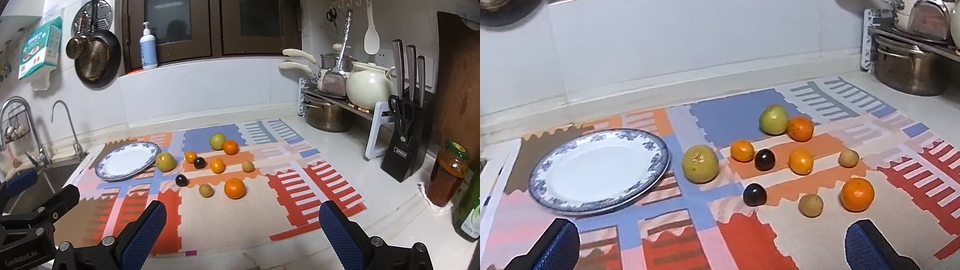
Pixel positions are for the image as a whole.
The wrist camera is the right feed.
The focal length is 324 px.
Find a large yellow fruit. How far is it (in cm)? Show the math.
Pixel: (701, 163)
Edge pixels: (696, 145), (704, 183)
Apparent span = sqrt((704 - 696)^2 + (183 - 145)^2) = 39 px
Physical span: about 4.9 cm
Distance from the camera = focal length * physical span / apparent span = 324 * 4.9 / 39 = 40.7 cm
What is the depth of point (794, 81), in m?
0.723
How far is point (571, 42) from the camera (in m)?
0.558
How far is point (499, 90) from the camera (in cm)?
54.5
